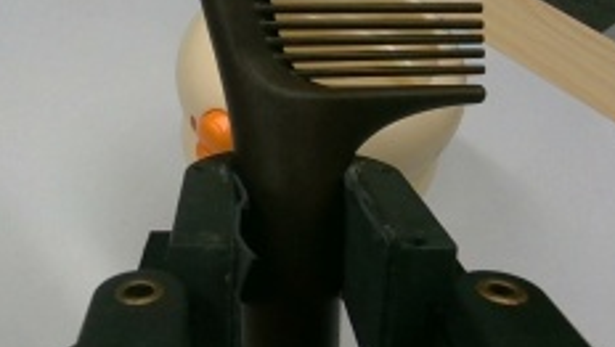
Which of the surface at <560, 229> and the surface at <369, 51> is the camera farther from?
(A) the surface at <369, 51>
(B) the surface at <560, 229>
(B)
Which of the surface at <414, 176> and the surface at <14, 218> is the camera farther from?
(A) the surface at <414, 176>
(B) the surface at <14, 218>
(B)
Which of the surface at <547, 139> and the surface at <398, 35> is the camera farther from?
(A) the surface at <398, 35>
(B) the surface at <547, 139>
(B)
Check whether the distance from the camera to the surface at <322, 263> is below 4cm.
(A) No
(B) Yes
(A)
Give the 3D distance separating the surface at <322, 263> and the surface at <369, 51>.
(A) 3.6cm
(B) 2.1cm
(A)
